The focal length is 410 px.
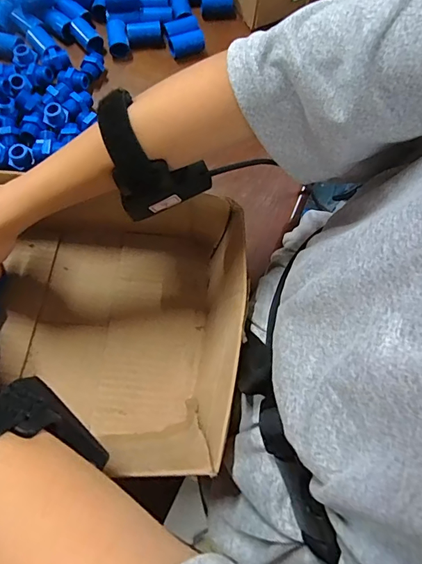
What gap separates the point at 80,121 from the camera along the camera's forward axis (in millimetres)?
434

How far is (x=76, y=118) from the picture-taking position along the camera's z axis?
44.1cm

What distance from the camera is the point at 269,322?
1.057ft

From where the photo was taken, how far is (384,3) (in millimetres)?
170

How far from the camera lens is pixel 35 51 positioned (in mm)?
464

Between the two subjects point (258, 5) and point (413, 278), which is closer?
point (413, 278)

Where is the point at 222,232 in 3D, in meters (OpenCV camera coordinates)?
(0.009, -0.051, 0.375)

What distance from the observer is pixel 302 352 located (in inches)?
9.81

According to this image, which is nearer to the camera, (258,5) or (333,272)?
(333,272)

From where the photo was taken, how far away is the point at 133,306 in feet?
1.354

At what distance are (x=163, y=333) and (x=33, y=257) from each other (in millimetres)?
152

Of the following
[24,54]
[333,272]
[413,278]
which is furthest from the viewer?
[24,54]

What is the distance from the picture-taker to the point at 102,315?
0.412 metres

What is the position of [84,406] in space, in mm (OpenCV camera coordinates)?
(-111, 98, 393)

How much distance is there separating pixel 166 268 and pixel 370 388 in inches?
10.25

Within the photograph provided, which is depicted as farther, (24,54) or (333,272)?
(24,54)

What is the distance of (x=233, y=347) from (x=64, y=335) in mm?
177

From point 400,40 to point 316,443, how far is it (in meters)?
0.197

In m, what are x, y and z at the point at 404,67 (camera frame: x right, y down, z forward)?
(0.089, -0.100, 0.173)

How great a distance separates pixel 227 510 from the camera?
33.7 cm

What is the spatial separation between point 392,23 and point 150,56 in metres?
0.403

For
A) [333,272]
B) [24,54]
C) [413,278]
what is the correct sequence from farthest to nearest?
[24,54] → [333,272] → [413,278]

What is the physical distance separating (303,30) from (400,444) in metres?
0.192
